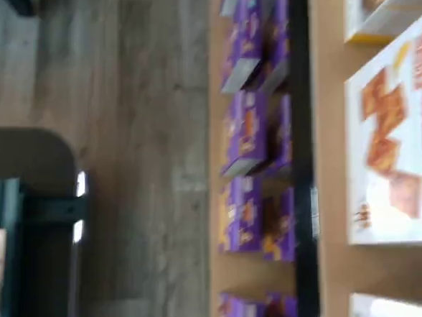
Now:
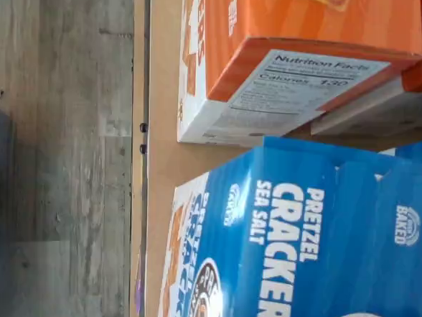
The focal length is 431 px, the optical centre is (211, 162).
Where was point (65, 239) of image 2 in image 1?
[142, 297]
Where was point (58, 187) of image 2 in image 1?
[135, 243]
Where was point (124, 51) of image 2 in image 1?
[197, 107]
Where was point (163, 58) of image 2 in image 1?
[331, 157]
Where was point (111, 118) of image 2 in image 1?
[185, 173]
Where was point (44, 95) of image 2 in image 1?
[122, 151]
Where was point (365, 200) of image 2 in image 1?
out of view
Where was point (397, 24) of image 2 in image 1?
out of view
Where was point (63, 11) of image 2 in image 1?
[139, 70]
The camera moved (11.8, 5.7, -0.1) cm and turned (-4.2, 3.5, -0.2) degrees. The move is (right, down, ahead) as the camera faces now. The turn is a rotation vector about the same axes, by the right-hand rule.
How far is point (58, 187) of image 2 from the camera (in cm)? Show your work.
Match in image 1: (135, 243)
Lens distortion: small
With the camera's turn undone = (135, 243) rotated by (4.2, -3.5, 0.2) degrees = (108, 211)
Disparity in x = 108 - 58 = 50 px
Pixels from centre = 108 - 211 = -103 px
Depth = (focal length * move right - pixels from centre * move ahead) / disparity = (431 * 11.8 - (-103) * (-0.1)) / 50 = (5085.8 - 10.3) / 50 = 5075.5 / 50 = 101.5 cm
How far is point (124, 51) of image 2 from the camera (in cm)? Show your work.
Match in image 1: (197, 107)
Lens distortion: small
With the camera's turn undone = (197, 107) rotated by (4.2, -3.5, 0.2) degrees = (170, 74)
Disparity in x = 170 - 124 = 46 px
Pixels from centre = 170 - 211 = -41 px
Depth = (focal length * move right - pixels from centre * move ahead) / disparity = (431 * 11.8 - (-41) * (-0.1)) / 46 = (5085.8 - 4.1) / 46 = 5081.7 / 46 = 110.5 cm
